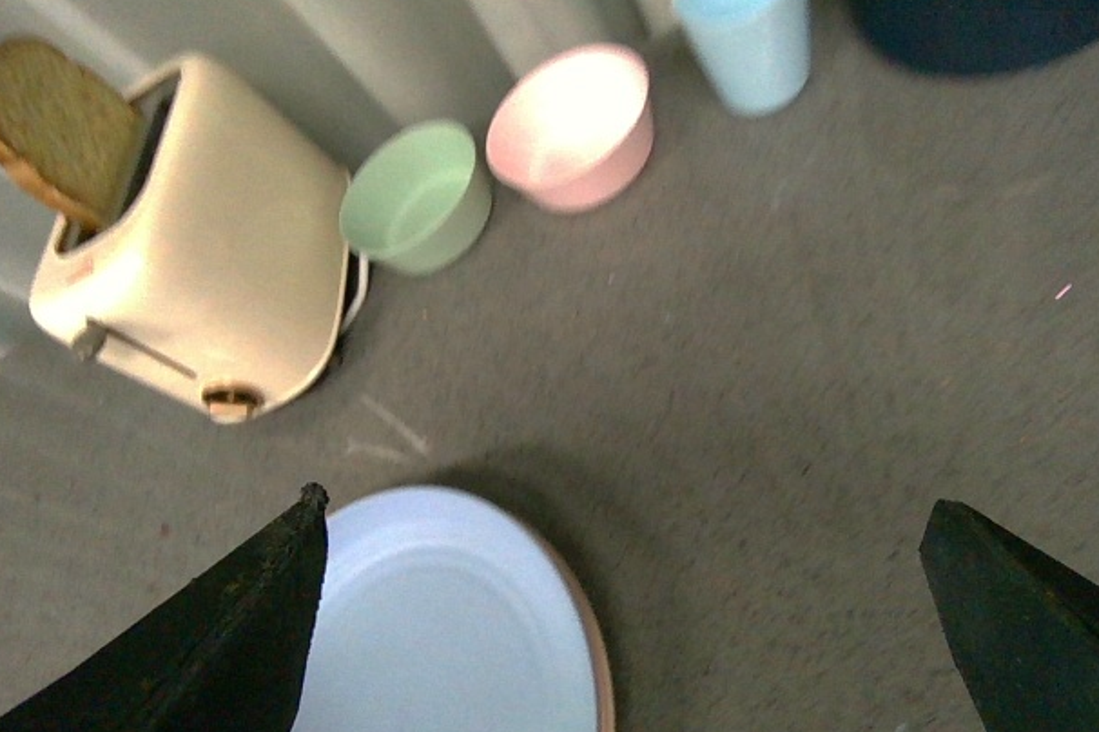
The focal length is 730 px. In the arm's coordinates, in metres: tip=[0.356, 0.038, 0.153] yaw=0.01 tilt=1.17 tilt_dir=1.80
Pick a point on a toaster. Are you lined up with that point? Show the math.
Toaster: at (213, 294)
Going straight down, the gripper lands at: (870, 729)
Error right in the picture ≈ -0.305 m
Error up in the picture ≈ 0.236 m
Picture right, in the arm's axes = (cos(yaw), sin(yaw)) = (cos(0.01), sin(0.01)) = (1.000, 0.010)
Picture up, in the arm's axes = (-sin(yaw), cos(yaw)) = (-0.010, 1.000)
Move = error right × picture right + error up × picture up = -0.305 × (1.000, 0.010) + 0.236 × (-0.010, 1.000) = (-0.307, 0.233) m
Target = tip + move = (0.356, 0.038) + (-0.307, 0.233) = (0.049, 0.271) m
Length of the move = √((-0.307)² + 0.233²) = 0.385 m
Lined up (within 0.02 m)? 0.385 ≥ 0.02, so no
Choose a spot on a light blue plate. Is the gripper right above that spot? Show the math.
Light blue plate: at (450, 665)
Going straight down, the gripper lands at: (870, 729)
Error right in the picture ≈ -0.186 m
Error up in the picture ≈ 0.035 m
Picture right, in the arm's axes = (cos(yaw), sin(yaw)) = (cos(0.01), sin(0.01)) = (1.000, 0.010)
Picture up, in the arm's axes = (-sin(yaw), cos(yaw)) = (-0.010, 1.000)
Move = error right × picture right + error up × picture up = -0.186 × (1.000, 0.010) + 0.035 × (-0.010, 1.000) = (-0.186, 0.033) m
Target = tip + move = (0.356, 0.038) + (-0.186, 0.033) = (0.170, 0.071) m
Length of the move = √((-0.186)² + 0.033²) = 0.189 m
Lined up (within 0.02 m)? 0.189 ≥ 0.02, so no
